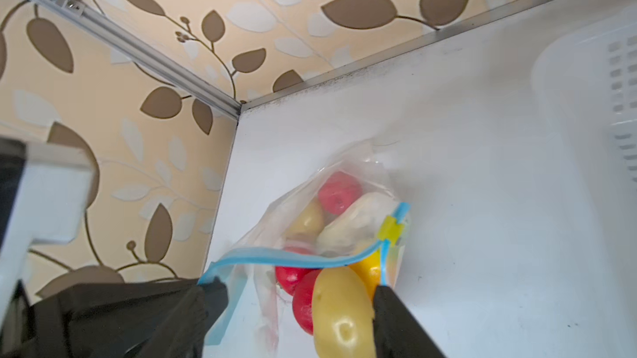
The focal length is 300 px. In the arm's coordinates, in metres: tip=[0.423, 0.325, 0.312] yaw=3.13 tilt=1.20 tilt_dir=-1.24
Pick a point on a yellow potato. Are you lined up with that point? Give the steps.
Yellow potato: at (341, 306)
Where the gripper would land if it went straight down: (496, 333)
Gap right in the picture ≈ -0.089 m
Gap up in the picture ≈ 0.020 m
Picture right, in the arm's axes = (cos(yaw), sin(yaw)) = (cos(3.13), sin(3.13)) = (-1.000, 0.012)
Picture up, in the arm's axes = (-sin(yaw), cos(yaw)) = (-0.012, -1.000)
Move = gap right * picture right + gap up * picture up = -0.089 * (-1.000, 0.012) + 0.020 * (-0.012, -1.000) = (0.089, -0.021) m
Goal = tip + move = (0.423, 0.325) + (0.089, -0.021) = (0.512, 0.304) m
Length of the move = sqrt(0.089^2 + (-0.021)^2) = 0.091 m
Lined up (within 0.02 m)? 0.091 >= 0.02, so no
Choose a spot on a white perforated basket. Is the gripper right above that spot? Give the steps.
White perforated basket: at (617, 77)
Where the gripper would land if it went straight down: (496, 333)
Gap right in the picture ≈ 0.162 m
Gap up in the picture ≈ 0.161 m
Picture right, in the arm's axes = (cos(yaw), sin(yaw)) = (cos(3.13), sin(3.13)) = (-1.000, 0.012)
Picture up, in the arm's axes = (-sin(yaw), cos(yaw)) = (-0.012, -1.000)
Move = gap right * picture right + gap up * picture up = 0.162 * (-1.000, 0.012) + 0.161 * (-0.012, -1.000) = (-0.164, -0.159) m
Goal = tip + move = (0.423, 0.325) + (-0.164, -0.159) = (0.259, 0.166) m
Length of the move = sqrt((-0.164)^2 + (-0.159)^2) = 0.228 m
Lined up (within 0.02 m)? 0.228 >= 0.02, so no
